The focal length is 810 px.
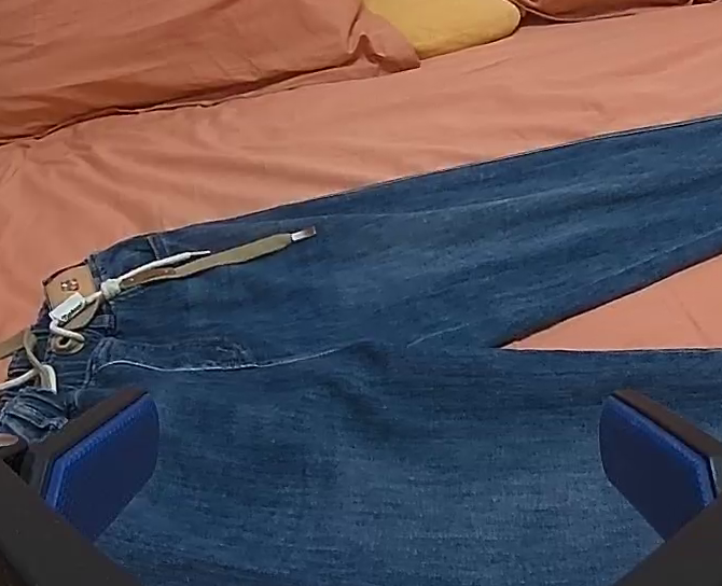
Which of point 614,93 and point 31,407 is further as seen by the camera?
point 614,93

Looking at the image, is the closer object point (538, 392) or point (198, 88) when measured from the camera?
point (538, 392)

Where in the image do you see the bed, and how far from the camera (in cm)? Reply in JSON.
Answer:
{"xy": [591, 102], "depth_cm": 81.7}

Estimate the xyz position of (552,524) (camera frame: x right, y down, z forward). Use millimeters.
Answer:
(107, 133, 425)

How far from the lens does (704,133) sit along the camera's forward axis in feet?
2.341

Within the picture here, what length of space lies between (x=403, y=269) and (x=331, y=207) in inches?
4.77

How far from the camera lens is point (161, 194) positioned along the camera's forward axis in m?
0.842

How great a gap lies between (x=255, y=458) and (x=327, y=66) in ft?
2.129

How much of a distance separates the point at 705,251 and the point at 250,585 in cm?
42.9

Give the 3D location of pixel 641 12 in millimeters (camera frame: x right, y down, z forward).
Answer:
(392, -385, 1000)

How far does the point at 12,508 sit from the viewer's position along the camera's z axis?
0.266 ft

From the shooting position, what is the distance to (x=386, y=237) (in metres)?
0.674

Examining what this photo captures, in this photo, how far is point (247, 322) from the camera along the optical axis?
2.027ft

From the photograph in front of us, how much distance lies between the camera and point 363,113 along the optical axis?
0.900 meters

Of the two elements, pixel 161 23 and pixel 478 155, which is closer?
pixel 478 155

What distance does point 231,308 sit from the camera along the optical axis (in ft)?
2.069

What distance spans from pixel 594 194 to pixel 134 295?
1.331ft

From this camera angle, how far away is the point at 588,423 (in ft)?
1.562
